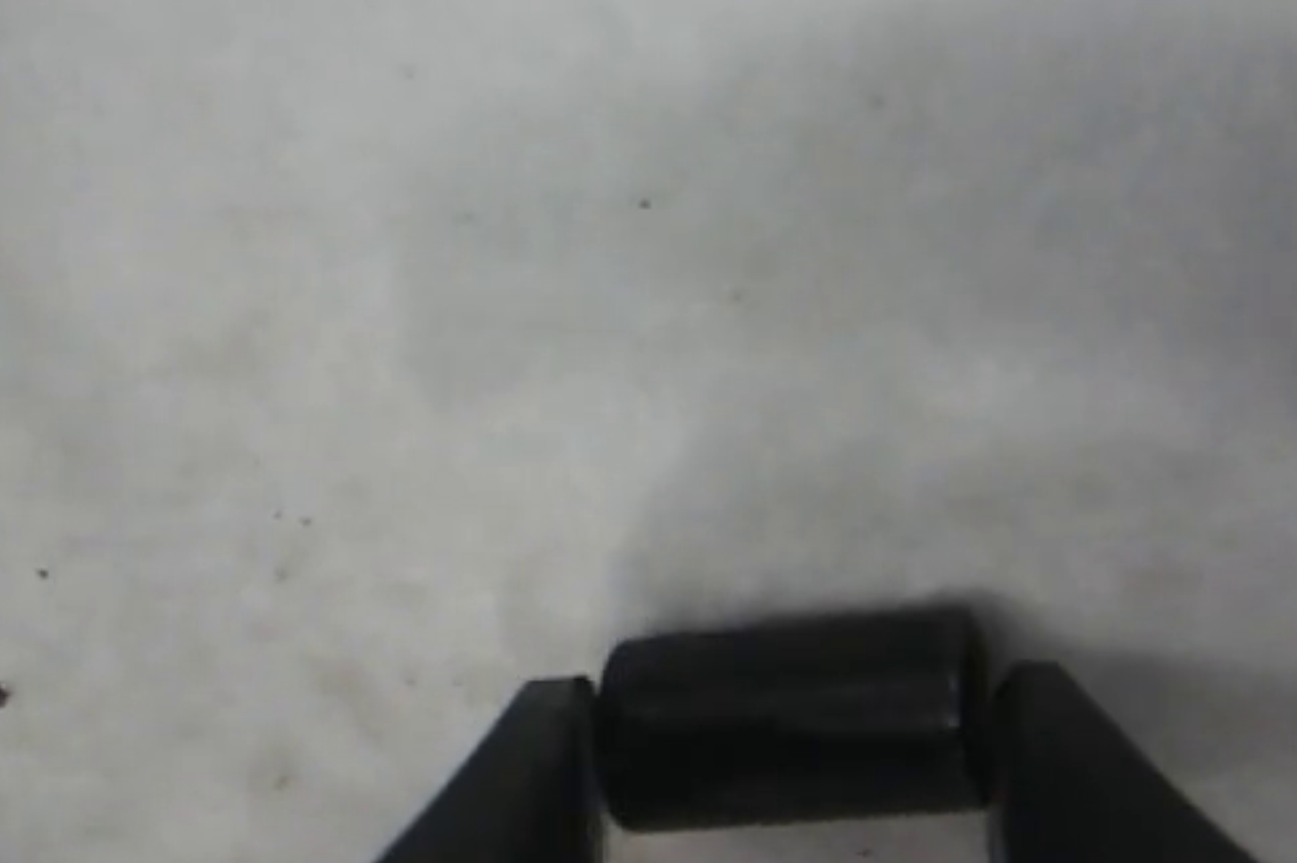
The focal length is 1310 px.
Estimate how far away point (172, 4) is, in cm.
11.4
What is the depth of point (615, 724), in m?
0.117
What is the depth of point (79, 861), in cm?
14.6
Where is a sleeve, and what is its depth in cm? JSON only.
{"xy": [791, 733], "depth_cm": 11.3}
